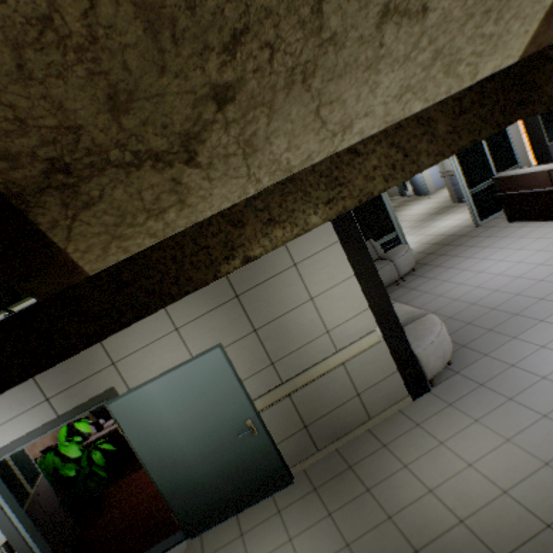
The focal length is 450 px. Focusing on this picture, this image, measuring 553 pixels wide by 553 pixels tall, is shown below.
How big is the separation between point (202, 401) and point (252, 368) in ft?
2.37

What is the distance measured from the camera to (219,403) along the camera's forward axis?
5.38 metres

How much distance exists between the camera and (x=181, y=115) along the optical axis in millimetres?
1403

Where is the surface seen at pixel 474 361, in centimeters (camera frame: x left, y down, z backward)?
(-277, 120, -643)

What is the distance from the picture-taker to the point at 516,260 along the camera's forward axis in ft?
29.2

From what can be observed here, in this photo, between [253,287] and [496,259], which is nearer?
[253,287]

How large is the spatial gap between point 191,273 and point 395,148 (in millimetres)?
1253

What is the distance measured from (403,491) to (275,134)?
438cm

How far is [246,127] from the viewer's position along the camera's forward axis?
63.4 inches

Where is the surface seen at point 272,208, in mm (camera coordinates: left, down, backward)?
(23, -343, -2291)

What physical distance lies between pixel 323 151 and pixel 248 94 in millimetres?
624

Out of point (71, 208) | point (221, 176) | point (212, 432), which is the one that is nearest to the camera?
point (71, 208)

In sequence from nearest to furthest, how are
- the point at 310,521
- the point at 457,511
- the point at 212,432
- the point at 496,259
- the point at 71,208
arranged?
the point at 71,208
the point at 457,511
the point at 310,521
the point at 212,432
the point at 496,259

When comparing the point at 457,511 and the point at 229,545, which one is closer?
the point at 457,511

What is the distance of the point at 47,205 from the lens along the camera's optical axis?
1.42 m

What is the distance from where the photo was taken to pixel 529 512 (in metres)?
3.97

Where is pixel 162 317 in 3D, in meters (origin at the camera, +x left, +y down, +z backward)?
(1.34, 0.48, -5.31)

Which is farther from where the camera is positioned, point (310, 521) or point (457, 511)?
point (310, 521)

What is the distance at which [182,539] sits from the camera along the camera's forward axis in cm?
565

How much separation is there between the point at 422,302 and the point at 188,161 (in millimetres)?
8223

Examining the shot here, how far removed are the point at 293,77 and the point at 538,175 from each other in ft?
32.5

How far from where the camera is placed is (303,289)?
5.69 m

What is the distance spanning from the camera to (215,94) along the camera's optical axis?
140 cm
